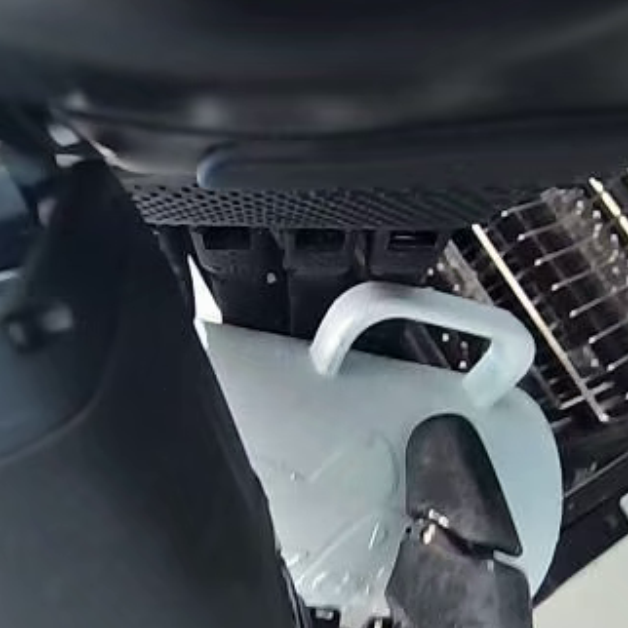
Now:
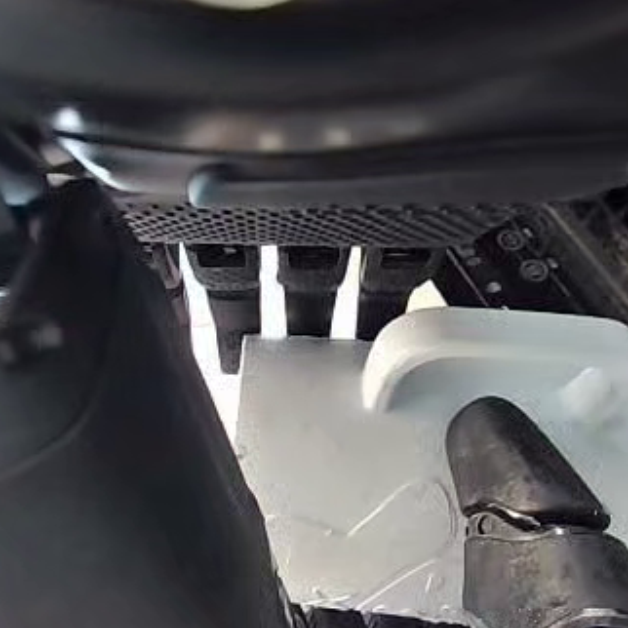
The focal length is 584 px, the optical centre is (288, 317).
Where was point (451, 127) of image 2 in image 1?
on the gripper
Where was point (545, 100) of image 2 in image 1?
on the gripper
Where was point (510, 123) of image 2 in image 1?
on the gripper
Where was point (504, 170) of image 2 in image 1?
on the gripper
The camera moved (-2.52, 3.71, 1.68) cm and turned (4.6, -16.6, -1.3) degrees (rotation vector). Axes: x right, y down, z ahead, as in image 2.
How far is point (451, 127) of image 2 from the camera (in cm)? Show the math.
Same point in image 1: it moves with the camera, so can't triangulate
Depth ≈ 5.3 cm
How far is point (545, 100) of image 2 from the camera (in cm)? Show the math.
Same point in image 1: it moves with the camera, so can't triangulate
Depth ≈ 5.1 cm
